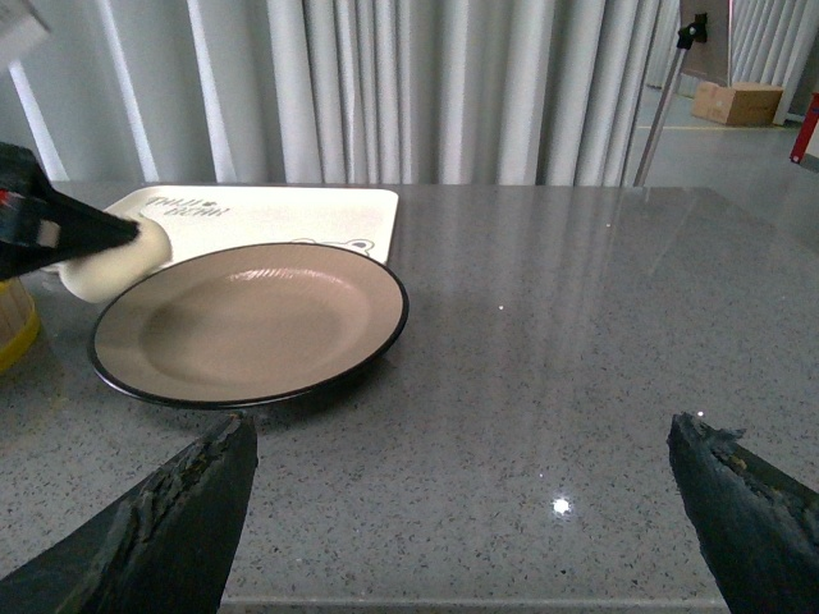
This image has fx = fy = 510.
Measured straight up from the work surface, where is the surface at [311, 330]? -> 1.7 cm
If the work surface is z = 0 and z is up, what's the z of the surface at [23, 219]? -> 13.8 cm
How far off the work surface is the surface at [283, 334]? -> 1.7 cm
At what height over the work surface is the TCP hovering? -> 16.4 cm
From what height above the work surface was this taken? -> 23.5 cm
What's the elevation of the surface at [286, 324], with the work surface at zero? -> 1.8 cm
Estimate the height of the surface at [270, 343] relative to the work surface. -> 1.5 cm
